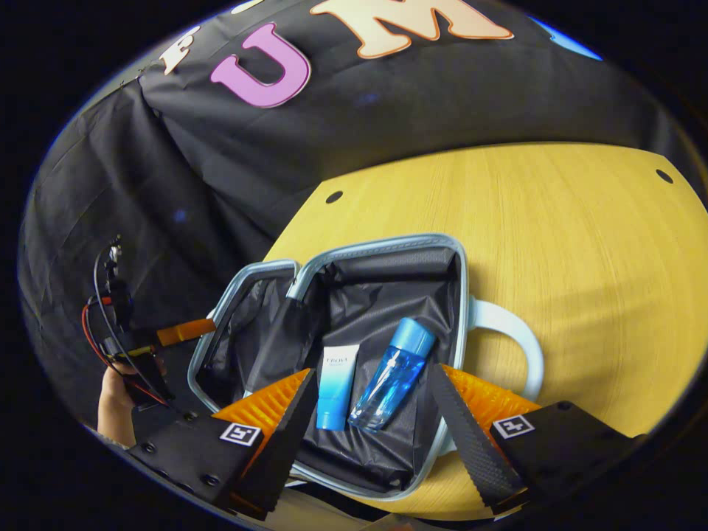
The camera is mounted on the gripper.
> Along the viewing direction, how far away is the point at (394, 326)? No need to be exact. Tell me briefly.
Close to 11 in.
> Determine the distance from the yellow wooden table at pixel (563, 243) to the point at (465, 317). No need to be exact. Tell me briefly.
Roughly 9 in in a straight line.
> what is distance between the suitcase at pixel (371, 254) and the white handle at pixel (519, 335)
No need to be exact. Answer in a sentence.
The distance is about 8 in.
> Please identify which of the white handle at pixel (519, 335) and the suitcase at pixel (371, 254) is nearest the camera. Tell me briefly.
The white handle.
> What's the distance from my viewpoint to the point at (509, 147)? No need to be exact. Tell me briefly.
About 16 in.
